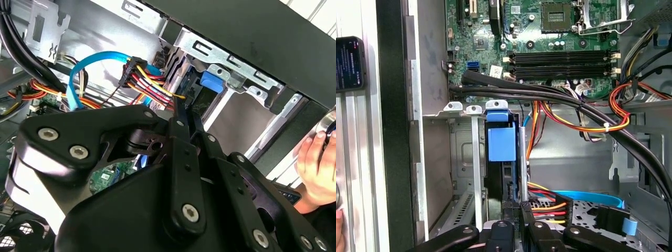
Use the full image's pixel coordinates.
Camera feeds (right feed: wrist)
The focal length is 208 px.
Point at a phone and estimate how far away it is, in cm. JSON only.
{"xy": [349, 63], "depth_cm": 30.8}
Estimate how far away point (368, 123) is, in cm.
32.6
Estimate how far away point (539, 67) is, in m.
0.294
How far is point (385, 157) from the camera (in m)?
0.149
